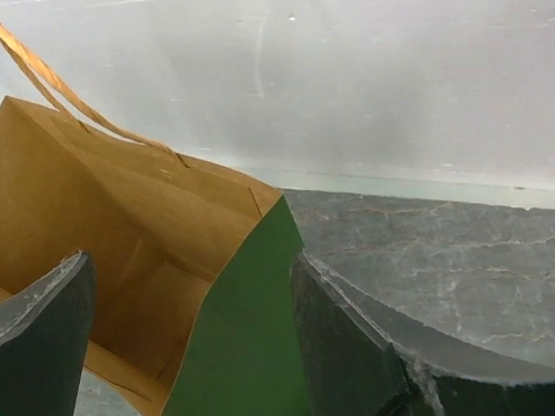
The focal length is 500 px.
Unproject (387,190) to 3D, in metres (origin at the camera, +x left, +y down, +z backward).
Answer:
(-0.107, -0.017, -0.525)

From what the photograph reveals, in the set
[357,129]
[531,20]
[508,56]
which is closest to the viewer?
[531,20]

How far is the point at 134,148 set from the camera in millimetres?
275

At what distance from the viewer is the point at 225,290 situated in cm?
22.1

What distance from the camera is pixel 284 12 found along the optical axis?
1.264 ft

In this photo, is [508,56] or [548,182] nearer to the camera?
[508,56]

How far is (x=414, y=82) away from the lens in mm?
423

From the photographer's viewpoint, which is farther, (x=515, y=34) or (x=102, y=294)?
(x=102, y=294)

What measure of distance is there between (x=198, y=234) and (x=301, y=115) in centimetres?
18.0

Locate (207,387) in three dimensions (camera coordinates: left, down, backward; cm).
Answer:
(3.4, 8.6, -23.8)

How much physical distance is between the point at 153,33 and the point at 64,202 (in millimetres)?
172

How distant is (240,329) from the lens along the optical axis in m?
0.246

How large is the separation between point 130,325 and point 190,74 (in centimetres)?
25.3

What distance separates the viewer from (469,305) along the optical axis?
0.455 metres

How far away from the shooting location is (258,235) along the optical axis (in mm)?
228

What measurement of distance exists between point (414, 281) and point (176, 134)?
29.0 centimetres

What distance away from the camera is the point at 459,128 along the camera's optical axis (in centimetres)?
45.7

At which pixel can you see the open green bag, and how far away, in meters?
[241,322], 0.245 meters
